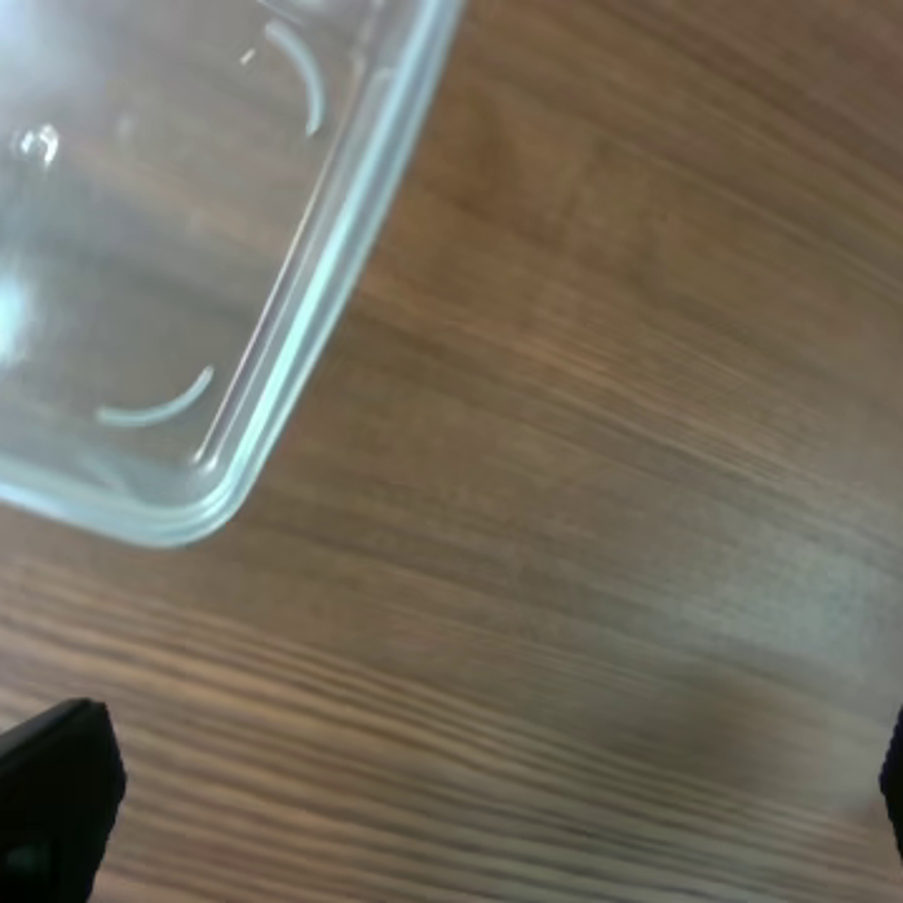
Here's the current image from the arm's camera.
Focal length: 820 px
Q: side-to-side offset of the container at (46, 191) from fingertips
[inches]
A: Left 5.8 inches.
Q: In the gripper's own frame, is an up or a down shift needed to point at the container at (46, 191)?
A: Up.
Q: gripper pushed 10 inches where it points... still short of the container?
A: No.
